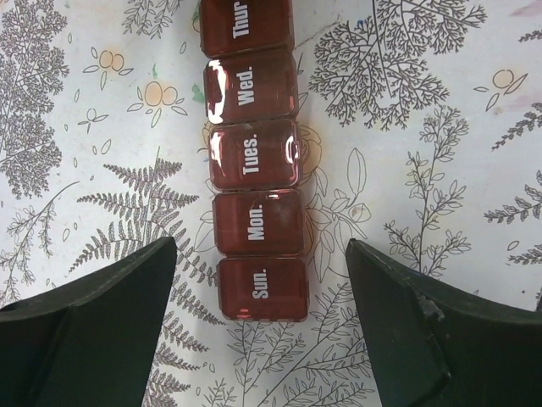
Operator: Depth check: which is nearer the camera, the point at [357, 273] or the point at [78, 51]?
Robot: point at [357, 273]
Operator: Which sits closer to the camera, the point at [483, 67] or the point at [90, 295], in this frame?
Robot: point at [90, 295]
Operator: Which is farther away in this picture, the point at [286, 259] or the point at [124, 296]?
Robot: point at [286, 259]
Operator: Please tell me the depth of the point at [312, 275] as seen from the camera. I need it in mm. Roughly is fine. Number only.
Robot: 159
